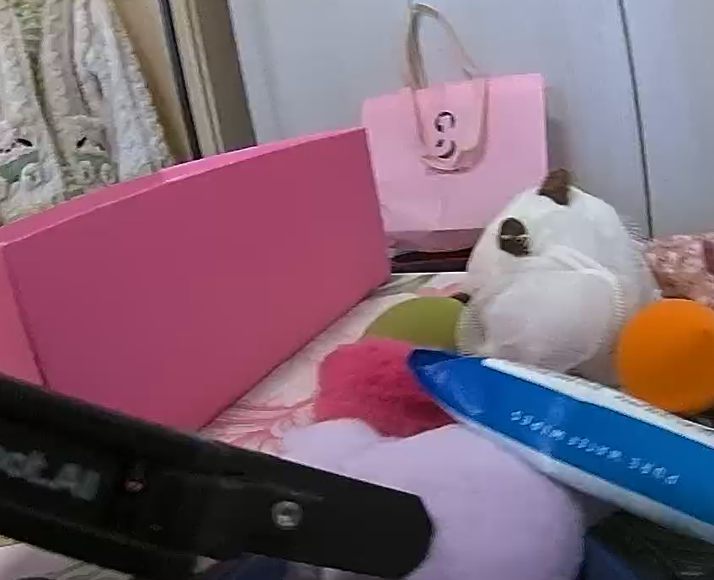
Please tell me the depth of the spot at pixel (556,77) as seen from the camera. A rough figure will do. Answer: 97 centimetres
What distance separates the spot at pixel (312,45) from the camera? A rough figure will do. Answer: 110 centimetres
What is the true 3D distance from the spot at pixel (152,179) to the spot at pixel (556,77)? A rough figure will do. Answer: 72 centimetres
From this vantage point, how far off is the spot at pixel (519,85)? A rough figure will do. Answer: 92 centimetres
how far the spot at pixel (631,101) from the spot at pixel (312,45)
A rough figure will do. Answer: 57 centimetres
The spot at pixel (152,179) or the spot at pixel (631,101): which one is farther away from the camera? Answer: the spot at pixel (631,101)
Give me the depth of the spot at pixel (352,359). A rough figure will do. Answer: 22 centimetres
